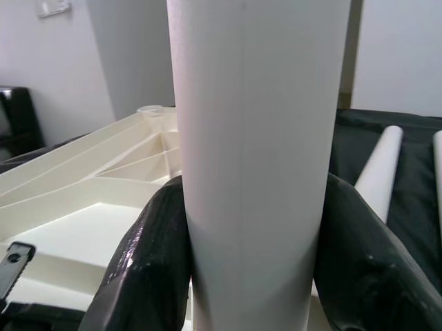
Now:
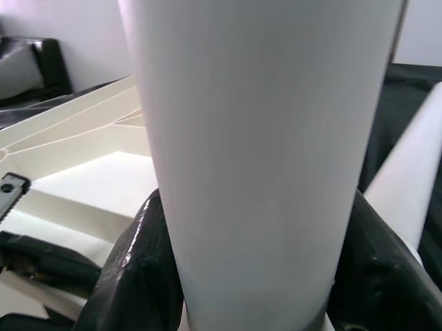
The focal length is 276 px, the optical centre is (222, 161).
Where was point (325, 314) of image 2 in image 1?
out of view
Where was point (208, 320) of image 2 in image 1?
out of view
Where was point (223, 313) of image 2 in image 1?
out of view
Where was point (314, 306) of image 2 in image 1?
out of view
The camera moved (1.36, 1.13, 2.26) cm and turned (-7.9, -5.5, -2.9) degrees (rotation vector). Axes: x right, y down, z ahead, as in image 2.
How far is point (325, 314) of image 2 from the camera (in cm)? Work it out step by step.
Same point in image 1: out of view, so can't triangulate
Depth by eye ≈ 6.6 cm
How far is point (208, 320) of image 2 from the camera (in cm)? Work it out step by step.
Same point in image 1: out of view, so can't triangulate
Depth by eye ≈ 6.3 cm
